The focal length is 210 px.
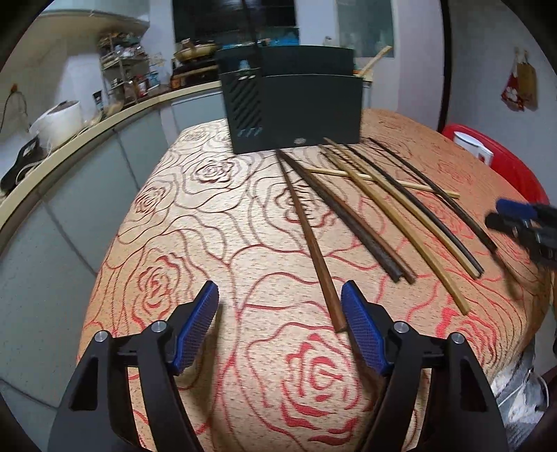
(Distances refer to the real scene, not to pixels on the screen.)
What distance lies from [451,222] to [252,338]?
0.21 m

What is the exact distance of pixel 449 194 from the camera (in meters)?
0.20

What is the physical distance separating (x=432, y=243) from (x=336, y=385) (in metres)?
0.14

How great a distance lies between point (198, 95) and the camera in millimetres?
907

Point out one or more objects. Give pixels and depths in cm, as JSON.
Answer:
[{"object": "brown chopstick", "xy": [306, 236], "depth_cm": 16.7}, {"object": "dark organizer box", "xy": [296, 107], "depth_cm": 26.8}]

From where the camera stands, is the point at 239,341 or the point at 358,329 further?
the point at 239,341

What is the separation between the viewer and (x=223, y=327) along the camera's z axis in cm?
11.7

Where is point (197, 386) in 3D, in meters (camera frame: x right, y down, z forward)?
(-0.044, 0.085, 0.088)

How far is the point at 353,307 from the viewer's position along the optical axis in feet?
0.32

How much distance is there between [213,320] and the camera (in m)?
0.12

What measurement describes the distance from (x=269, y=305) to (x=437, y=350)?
3.84 inches

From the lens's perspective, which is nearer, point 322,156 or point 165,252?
point 165,252

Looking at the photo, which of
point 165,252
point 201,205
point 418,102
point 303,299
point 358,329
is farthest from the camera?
point 418,102

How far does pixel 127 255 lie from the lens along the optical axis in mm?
165

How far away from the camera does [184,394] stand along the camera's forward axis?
8.4 cm

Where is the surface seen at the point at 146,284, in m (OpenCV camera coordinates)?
(-0.102, 0.042, 0.141)

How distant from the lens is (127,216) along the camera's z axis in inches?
8.43

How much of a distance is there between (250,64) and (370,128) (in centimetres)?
28.9
